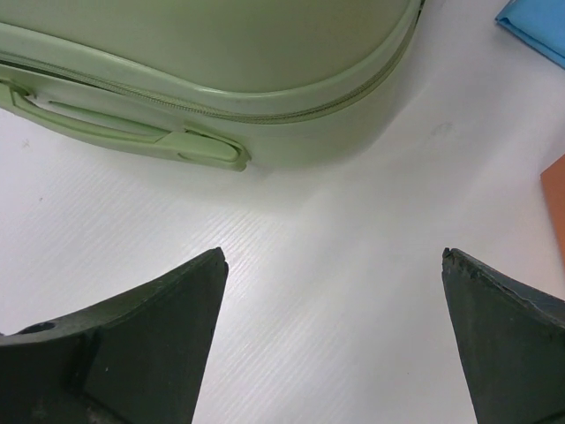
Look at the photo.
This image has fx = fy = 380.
Between the sage-green suitcase located at (x=214, y=83) and the zip located at (x=11, y=59), the closer to the fingers is the sage-green suitcase.
